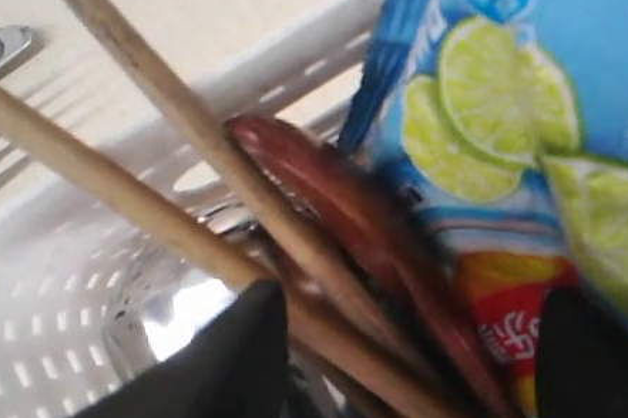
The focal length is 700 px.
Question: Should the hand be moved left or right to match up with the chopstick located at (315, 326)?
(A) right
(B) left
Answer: (B) left

